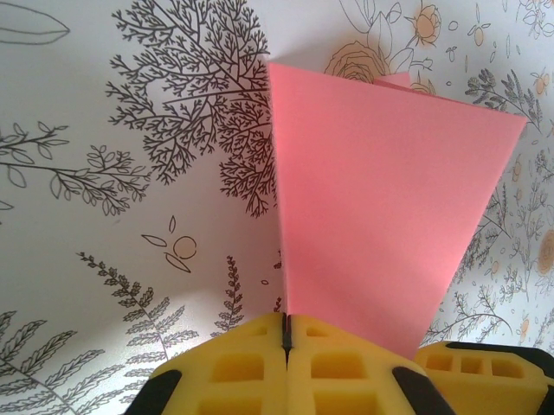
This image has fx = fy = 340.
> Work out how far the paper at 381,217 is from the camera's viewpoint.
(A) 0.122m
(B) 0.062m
A
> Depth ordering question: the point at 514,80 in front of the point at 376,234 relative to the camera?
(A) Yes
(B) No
B
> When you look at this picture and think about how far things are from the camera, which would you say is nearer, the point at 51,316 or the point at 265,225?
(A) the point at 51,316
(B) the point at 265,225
A
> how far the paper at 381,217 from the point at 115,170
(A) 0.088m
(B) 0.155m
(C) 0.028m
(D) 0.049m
A
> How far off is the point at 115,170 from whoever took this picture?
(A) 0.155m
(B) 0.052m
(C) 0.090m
C
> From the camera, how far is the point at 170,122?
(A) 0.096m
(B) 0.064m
A
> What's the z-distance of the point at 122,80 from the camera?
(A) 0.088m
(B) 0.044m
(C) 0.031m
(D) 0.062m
A
